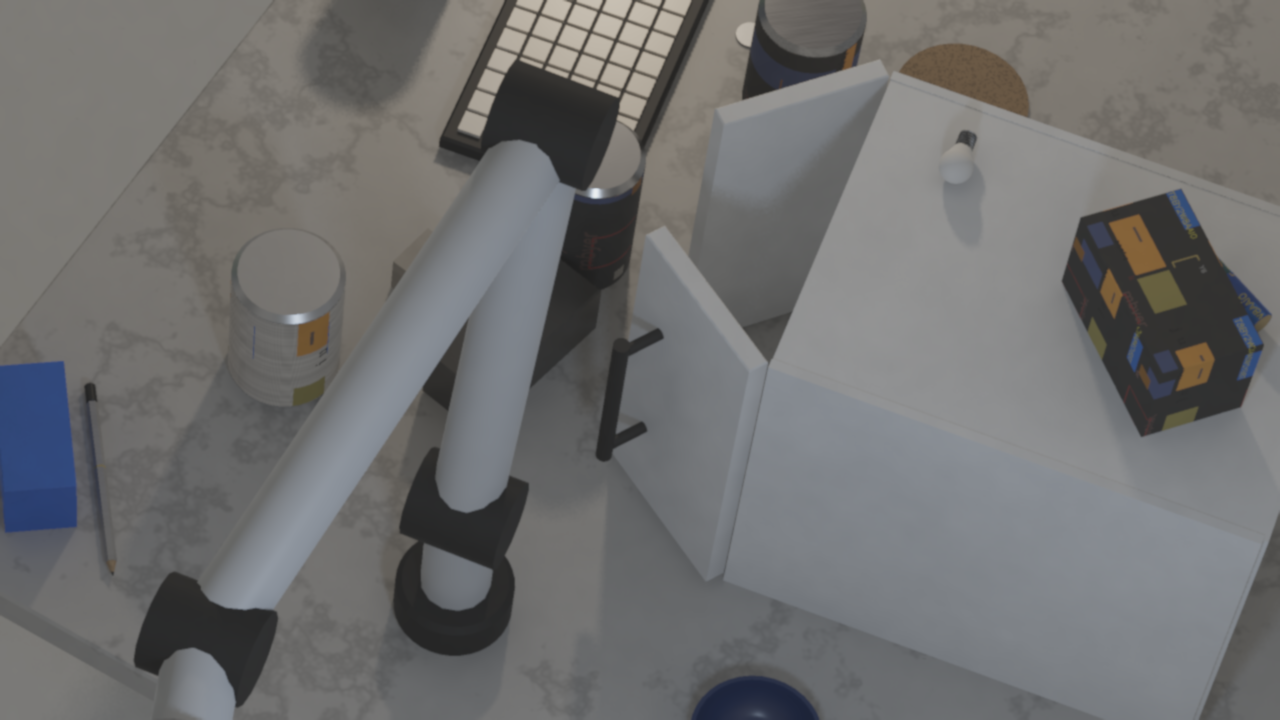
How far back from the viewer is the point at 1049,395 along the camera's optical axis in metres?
3.00

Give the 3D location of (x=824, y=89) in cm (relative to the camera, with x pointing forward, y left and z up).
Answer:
(311.2, -11.6, 17.0)

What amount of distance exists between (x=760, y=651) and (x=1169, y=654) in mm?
271

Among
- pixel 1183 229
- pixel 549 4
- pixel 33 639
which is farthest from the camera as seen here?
pixel 33 639

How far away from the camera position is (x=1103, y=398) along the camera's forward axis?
3007mm

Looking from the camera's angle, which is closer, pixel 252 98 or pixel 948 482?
pixel 948 482

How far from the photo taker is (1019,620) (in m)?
3.13

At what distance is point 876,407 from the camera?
9.811 ft

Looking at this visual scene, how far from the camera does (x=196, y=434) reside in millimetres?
3240

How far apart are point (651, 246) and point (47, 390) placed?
16.70 inches

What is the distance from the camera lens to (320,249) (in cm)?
319.4

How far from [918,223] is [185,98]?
1.29m

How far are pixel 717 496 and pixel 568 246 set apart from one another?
0.24 m

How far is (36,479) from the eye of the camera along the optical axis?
3.15 m

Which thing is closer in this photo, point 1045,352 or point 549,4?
point 1045,352

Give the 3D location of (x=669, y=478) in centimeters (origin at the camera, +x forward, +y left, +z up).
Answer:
(318.8, -1.9, -7.6)

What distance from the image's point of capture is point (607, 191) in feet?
10.58
